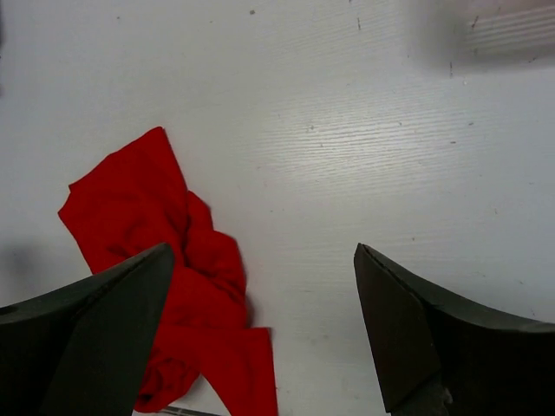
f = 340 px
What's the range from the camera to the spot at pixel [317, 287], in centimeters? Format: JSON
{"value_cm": 36.7}
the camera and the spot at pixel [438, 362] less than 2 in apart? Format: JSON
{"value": false}
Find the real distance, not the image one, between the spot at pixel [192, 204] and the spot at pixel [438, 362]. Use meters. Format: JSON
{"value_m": 0.372}
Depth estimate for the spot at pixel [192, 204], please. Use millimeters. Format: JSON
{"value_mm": 416}
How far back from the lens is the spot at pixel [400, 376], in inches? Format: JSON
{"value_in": 3.8}
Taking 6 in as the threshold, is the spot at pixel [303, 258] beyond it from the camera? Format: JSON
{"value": true}
